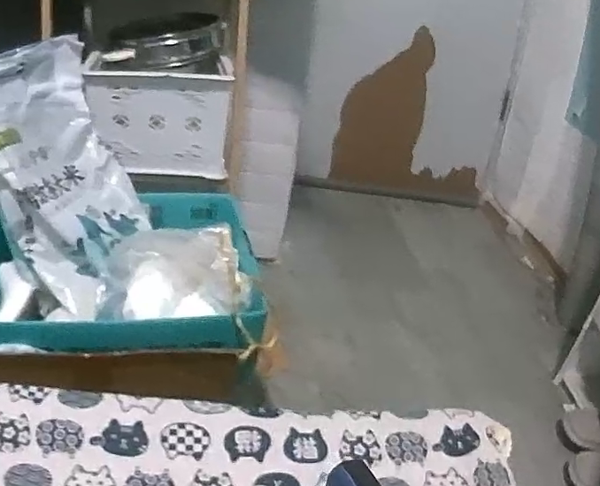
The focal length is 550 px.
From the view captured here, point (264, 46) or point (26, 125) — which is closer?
point (26, 125)

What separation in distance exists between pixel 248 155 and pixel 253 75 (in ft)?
0.599

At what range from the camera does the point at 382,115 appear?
1.687 m

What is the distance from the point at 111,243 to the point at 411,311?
849mm

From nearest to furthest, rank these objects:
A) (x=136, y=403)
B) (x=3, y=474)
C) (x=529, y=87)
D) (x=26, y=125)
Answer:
1. (x=3, y=474)
2. (x=136, y=403)
3. (x=26, y=125)
4. (x=529, y=87)

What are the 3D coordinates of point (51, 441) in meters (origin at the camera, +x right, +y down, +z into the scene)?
(-0.196, 0.160, 0.386)

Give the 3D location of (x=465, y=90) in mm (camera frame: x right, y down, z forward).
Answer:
(558, -496, 1687)

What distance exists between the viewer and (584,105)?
4.790ft

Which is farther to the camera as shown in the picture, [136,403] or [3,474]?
[136,403]

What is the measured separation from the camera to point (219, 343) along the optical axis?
23.79 inches

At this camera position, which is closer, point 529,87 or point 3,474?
point 3,474

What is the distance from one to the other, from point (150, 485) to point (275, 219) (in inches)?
36.75

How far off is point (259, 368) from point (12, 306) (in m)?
0.322

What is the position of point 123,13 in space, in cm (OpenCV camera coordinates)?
(-30.2, -44.3, 93.2)

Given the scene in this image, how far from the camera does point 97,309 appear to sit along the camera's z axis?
1.978ft

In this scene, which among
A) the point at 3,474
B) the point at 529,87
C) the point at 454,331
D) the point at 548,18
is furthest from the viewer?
the point at 529,87

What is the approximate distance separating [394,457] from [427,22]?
142.9 cm

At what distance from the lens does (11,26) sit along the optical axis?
64.5cm

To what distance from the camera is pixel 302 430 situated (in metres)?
0.444

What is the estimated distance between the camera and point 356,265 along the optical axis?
56.36 inches

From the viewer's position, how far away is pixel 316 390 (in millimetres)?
1030

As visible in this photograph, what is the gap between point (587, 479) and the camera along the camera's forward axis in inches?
34.96

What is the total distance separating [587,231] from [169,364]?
3.887 ft
